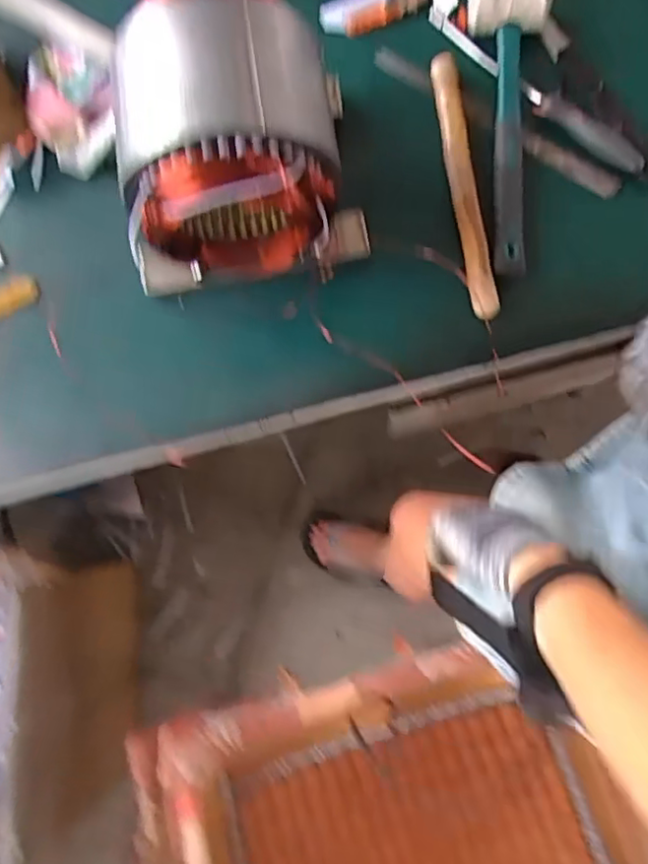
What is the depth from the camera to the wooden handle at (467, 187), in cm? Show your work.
Edge pixels: (439, 53), (488, 322)
Actual size across the line of sight ≈ 24.3 cm
Size in the image = √((488 − 439)² + (322 − 53)²) = 273 px
Focal length ≈ 620 px
Distance = focal length × actual size / size in the image = 620 × 24.3 / 273 = 55.2 cm
